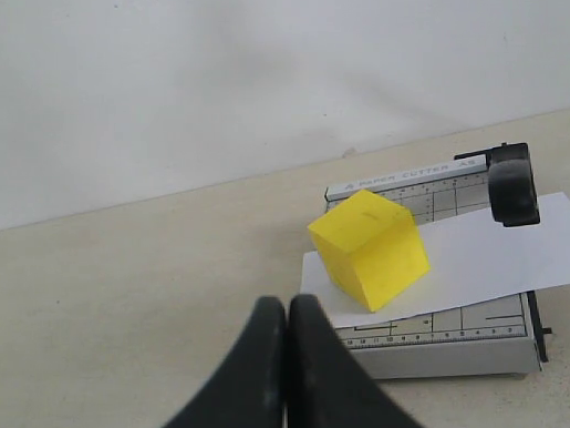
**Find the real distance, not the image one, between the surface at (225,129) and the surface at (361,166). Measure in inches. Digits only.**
7.8

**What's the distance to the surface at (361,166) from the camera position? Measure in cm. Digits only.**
69.3

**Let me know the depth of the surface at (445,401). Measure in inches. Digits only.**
14.9

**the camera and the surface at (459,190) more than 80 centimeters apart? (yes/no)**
No

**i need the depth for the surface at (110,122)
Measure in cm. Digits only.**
79.7

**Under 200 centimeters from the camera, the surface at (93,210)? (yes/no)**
Yes

